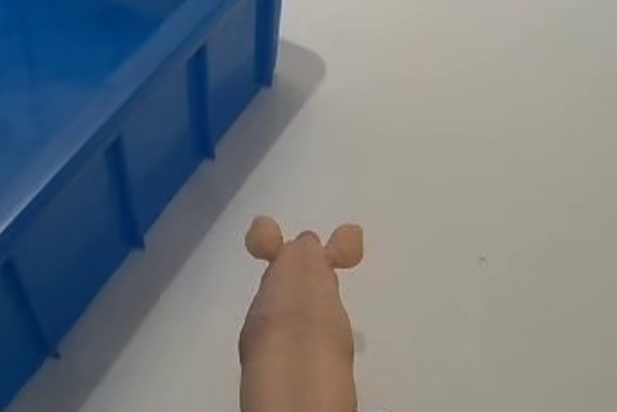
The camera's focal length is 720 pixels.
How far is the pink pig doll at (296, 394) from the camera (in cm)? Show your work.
Actual size: about 2.7 cm
Endpoints: (241, 394), (357, 395)
Size in pixels = sqrt((357 - 241)^2 + (395 - 394)^2) = 116 px
Distance from the camera = focal length * actual size / size in pixels = 720 * 2.7 / 116 = 16.8 cm
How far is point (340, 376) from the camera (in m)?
0.17
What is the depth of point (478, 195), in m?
0.27
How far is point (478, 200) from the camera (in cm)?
26.4
